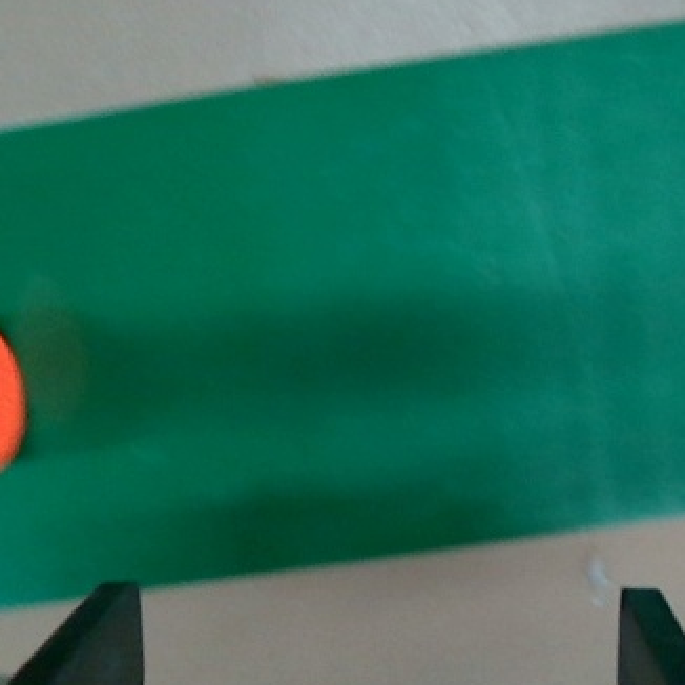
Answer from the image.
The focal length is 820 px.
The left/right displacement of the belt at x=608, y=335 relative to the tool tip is 6 centimeters right.
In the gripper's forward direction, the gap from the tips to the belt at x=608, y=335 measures 8 centimeters.
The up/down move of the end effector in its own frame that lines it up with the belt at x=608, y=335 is 4 centimeters up.
